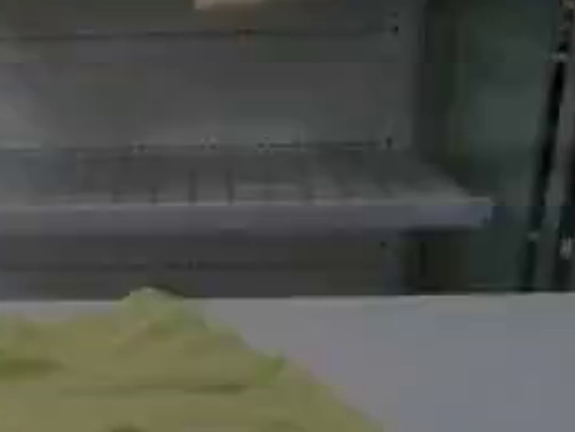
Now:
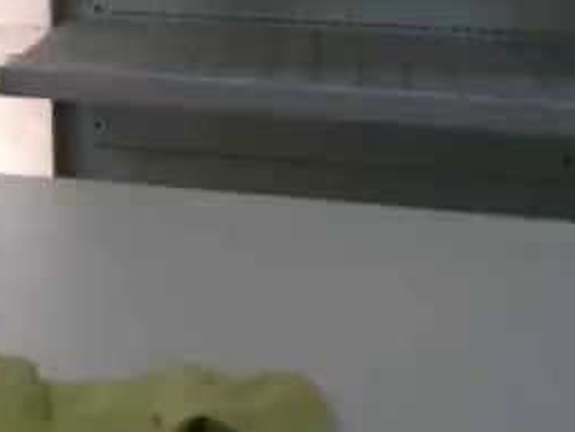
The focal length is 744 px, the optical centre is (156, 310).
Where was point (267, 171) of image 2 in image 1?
[134, 277]
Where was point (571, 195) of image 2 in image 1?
[394, 273]
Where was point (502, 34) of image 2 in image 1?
[314, 147]
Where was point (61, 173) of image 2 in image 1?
out of view
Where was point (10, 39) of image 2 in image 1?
out of view
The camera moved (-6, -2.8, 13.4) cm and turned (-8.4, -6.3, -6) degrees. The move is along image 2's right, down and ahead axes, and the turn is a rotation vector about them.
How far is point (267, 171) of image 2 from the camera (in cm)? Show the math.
Same point in image 1: (134, 277)
Lens distortion: small
Without the rotation = (134, 277) rotated by (8.4, 6.3, 6) degrees = (226, 168)
Parallax in x = 226 - 267 = -41 px
Pixels from centre = 226 - 156 = 70 px
Depth = (focal length * move right - pixels from centre * move ahead) / parallax = (744 * (-6) - 70 * 13.4) / (-41) = (-4464 - 938) / (-41) = -5402 / (-41) = 131.8 cm
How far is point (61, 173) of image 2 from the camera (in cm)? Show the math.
Same point in image 1: out of view, so can't triangulate
Depth by eye ≈ 139.9 cm
